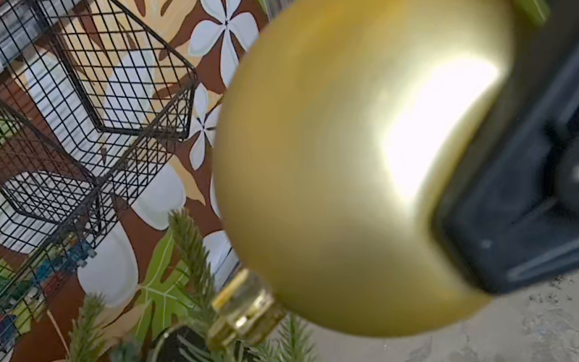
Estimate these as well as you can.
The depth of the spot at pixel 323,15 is 7 cm.
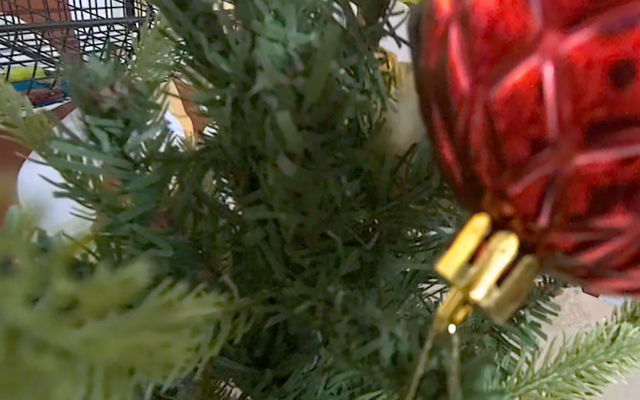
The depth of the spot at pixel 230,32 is 11 cm.
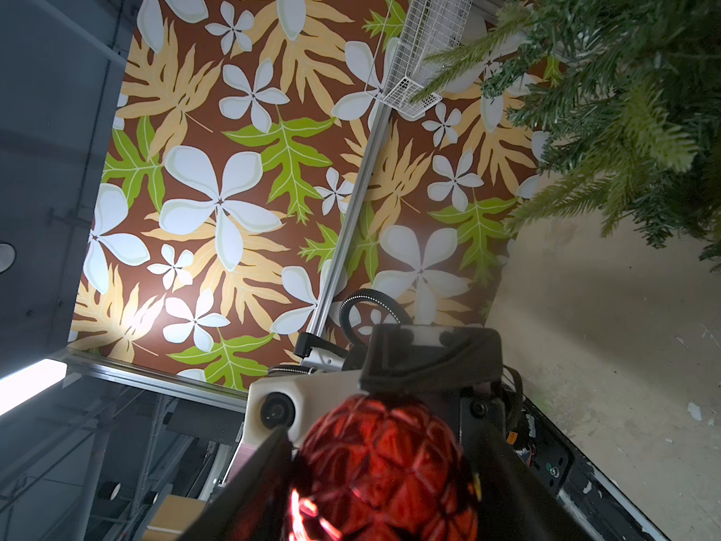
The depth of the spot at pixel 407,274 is 78 cm.
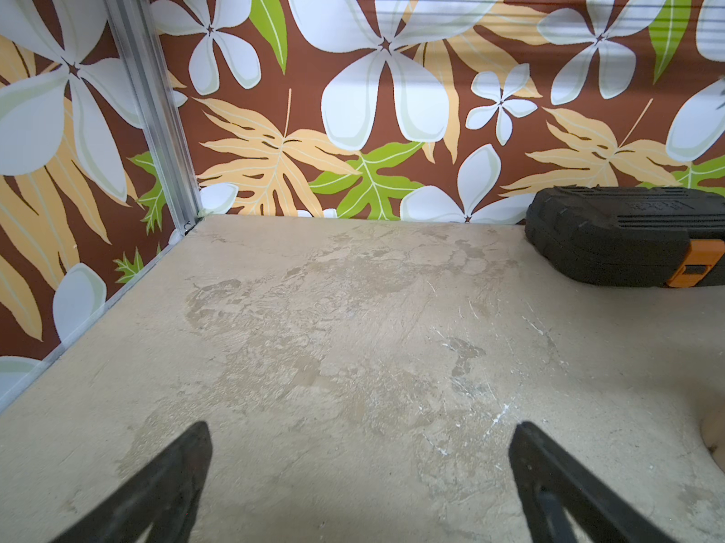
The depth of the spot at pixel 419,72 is 41 cm.
